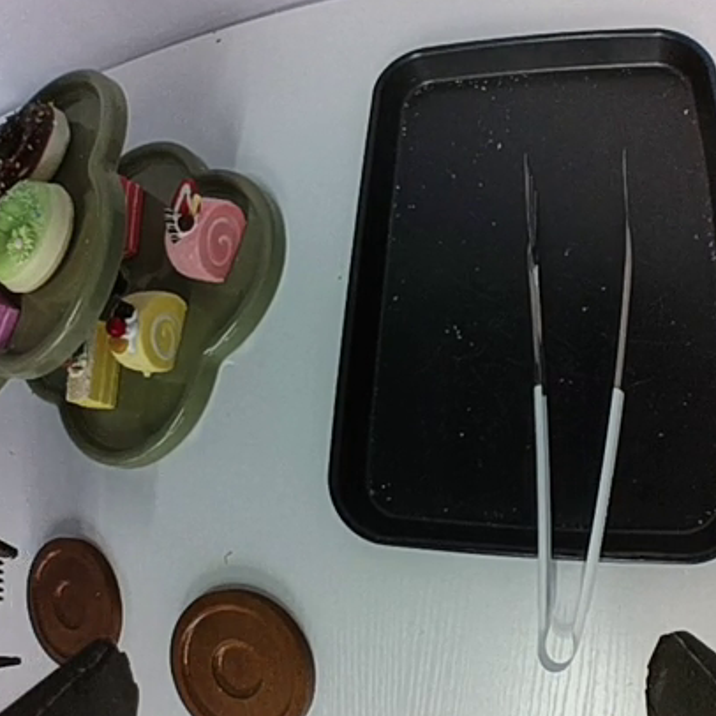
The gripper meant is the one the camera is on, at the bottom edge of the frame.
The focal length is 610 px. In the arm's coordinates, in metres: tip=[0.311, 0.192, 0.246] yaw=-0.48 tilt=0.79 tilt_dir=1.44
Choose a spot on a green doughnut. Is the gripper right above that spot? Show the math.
Green doughnut: at (29, 237)
Where the gripper would land: (539, 578)
Offset right in the picture: about -0.238 m
Offset up in the picture: about 0.178 m
Picture right, in the arm's axes = (cos(yaw), sin(yaw)) = (cos(-0.48), sin(-0.48)) = (0.887, -0.462)
Picture up, in the arm's axes = (-sin(yaw), cos(yaw)) = (0.462, 0.887)
Move = offset right * picture right + offset up * picture up = -0.238 * (0.887, -0.462) + 0.178 * (0.462, 0.887) = (-0.129, 0.268) m
Goal = tip + move = (0.311, 0.192) + (-0.129, 0.268) = (0.182, 0.460) m
Length of the move = sqrt((-0.129)^2 + 0.268^2) = 0.297 m
Lined up (within 0.02 m)? 0.297 >= 0.02, so no
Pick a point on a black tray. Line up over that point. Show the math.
Black tray: at (445, 302)
Where the gripper would land: (539, 578)
Offset right in the picture: about -0.048 m
Offset up in the picture: about 0.169 m
Picture right, in the arm's axes = (cos(yaw), sin(yaw)) = (cos(-0.48), sin(-0.48)) = (0.887, -0.462)
Picture up, in the arm's axes = (-sin(yaw), cos(yaw)) = (0.462, 0.887)
Move = offset right * picture right + offset up * picture up = -0.048 * (0.887, -0.462) + 0.169 * (0.462, 0.887) = (0.036, 0.172) m
Goal = tip + move = (0.311, 0.192) + (0.036, 0.172) = (0.347, 0.364) m
Length of the move = sqrt(0.036^2 + 0.172^2) = 0.176 m
Lined up before the move (within 0.02 m)? 0.176 >= 0.02, so no
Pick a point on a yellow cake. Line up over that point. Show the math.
Yellow cake: at (147, 334)
Where the gripper would land: (539, 578)
Offset right in the picture: about -0.252 m
Offset up in the picture: about 0.162 m
Picture right, in the arm's axes = (cos(yaw), sin(yaw)) = (cos(-0.48), sin(-0.48)) = (0.887, -0.462)
Picture up, in the arm's axes = (-sin(yaw), cos(yaw)) = (0.462, 0.887)
Move = offset right * picture right + offset up * picture up = -0.252 * (0.887, -0.462) + 0.162 * (0.462, 0.887) = (-0.149, 0.260) m
Goal = tip + move = (0.311, 0.192) + (-0.149, 0.260) = (0.162, 0.452) m
Length of the move = sqrt((-0.149)^2 + 0.260^2) = 0.300 m
Lined up before the move (within 0.02 m)? 0.300 >= 0.02, so no
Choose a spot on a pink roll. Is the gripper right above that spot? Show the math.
Pink roll: at (205, 240)
Where the gripper would land: (539, 578)
Offset right in the picture: about -0.208 m
Offset up in the picture: about 0.226 m
Picture right, in the arm's axes = (cos(yaw), sin(yaw)) = (cos(-0.48), sin(-0.48)) = (0.887, -0.462)
Picture up, in the arm's axes = (-sin(yaw), cos(yaw)) = (0.462, 0.887)
Move = offset right * picture right + offset up * picture up = -0.208 * (0.887, -0.462) + 0.226 * (0.462, 0.887) = (-0.080, 0.297) m
Goal = tip + move = (0.311, 0.192) + (-0.080, 0.297) = (0.231, 0.489) m
Length of the move = sqrt((-0.080)^2 + 0.297^2) = 0.308 m
Lined up (within 0.02 m)? 0.308 >= 0.02, so no
